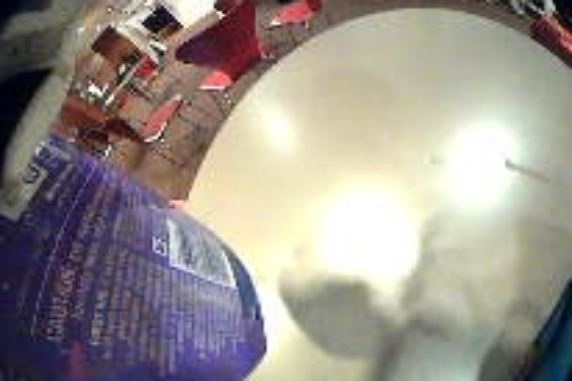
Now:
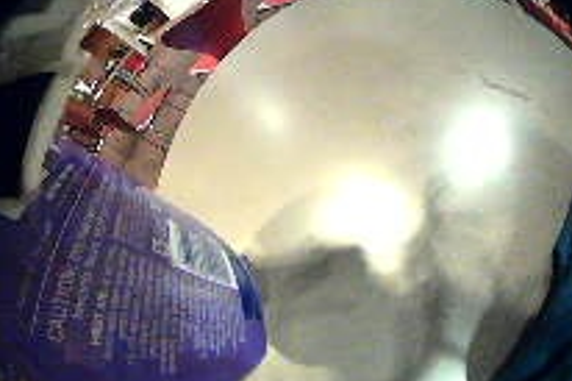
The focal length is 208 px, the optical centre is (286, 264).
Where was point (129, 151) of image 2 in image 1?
[137, 159]
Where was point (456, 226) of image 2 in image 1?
[457, 273]
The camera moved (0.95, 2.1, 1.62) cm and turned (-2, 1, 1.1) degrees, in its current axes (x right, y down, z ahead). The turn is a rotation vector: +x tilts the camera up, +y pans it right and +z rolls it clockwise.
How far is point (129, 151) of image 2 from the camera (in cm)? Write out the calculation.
Match in image 1: (137, 159)
Lens distortion: too large to triangulate
Estimated depth ≈ 201.2 cm
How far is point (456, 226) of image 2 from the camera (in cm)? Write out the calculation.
Match in image 1: (457, 273)
Lens distortion: too large to triangulate
Estimated depth ≈ 9.6 cm
